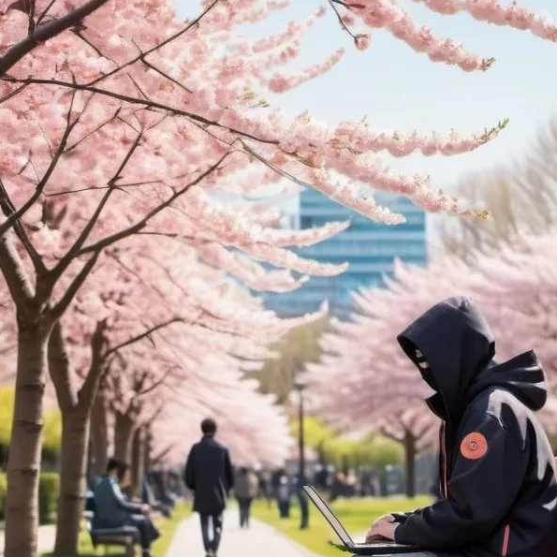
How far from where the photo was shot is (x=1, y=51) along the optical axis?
9.88 metres

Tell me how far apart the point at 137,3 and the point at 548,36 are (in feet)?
9.54

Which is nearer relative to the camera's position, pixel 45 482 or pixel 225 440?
pixel 45 482

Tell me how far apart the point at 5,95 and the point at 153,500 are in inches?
1384

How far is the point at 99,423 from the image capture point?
25.8 metres

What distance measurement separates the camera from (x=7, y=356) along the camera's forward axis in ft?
85.0

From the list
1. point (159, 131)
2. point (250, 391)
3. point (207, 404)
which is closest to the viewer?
point (159, 131)

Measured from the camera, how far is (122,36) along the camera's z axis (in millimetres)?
9168

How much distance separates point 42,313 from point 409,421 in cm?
4182

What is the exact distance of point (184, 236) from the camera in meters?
13.0

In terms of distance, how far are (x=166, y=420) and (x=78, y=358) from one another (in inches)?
1070

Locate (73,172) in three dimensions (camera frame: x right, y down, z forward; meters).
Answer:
(-1.86, -0.96, 12.03)

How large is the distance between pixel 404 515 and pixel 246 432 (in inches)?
2107

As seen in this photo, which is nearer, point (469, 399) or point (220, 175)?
point (469, 399)

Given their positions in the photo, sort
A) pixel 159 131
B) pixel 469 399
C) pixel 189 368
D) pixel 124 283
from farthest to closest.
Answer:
pixel 189 368
pixel 124 283
pixel 159 131
pixel 469 399

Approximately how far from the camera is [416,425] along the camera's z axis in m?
52.8

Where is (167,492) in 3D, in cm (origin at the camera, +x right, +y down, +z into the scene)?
(-387, 744, 4566)

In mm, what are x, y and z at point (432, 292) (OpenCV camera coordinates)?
(5286, 482, 45241)

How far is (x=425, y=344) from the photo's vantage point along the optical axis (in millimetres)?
5736

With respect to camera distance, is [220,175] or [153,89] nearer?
[153,89]

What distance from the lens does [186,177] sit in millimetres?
10970

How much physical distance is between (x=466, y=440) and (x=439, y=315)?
0.67 m

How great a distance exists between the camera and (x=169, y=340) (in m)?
23.1
